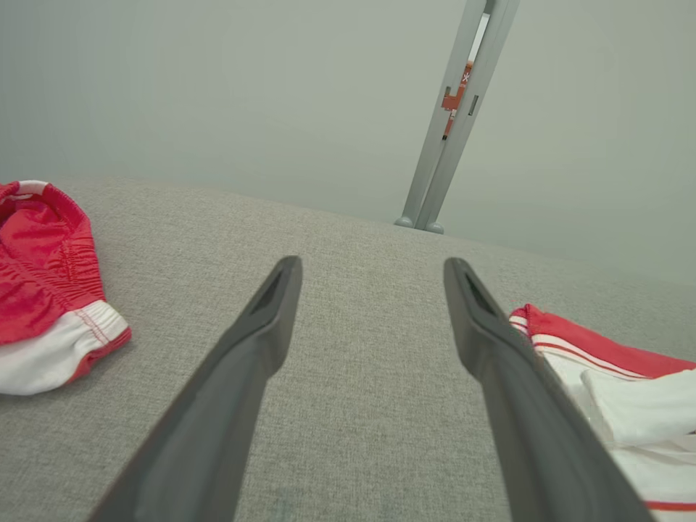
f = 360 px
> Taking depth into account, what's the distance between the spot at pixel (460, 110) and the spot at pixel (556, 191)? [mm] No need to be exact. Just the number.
270
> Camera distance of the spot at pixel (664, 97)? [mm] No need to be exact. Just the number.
604
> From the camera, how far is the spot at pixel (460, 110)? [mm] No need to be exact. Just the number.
630
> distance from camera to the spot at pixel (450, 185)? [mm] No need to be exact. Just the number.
708
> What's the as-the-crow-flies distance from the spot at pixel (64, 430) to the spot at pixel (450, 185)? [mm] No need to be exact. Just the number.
682
